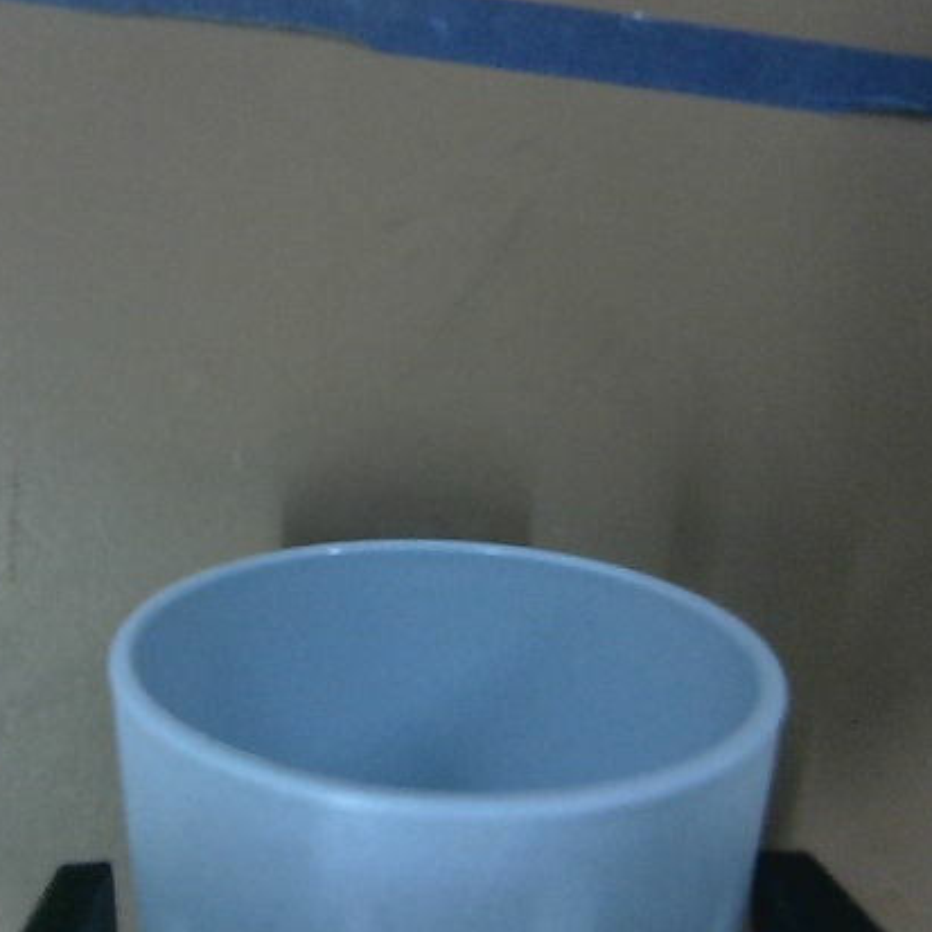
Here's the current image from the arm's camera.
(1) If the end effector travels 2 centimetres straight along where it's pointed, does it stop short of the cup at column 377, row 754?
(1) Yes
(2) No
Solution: 2
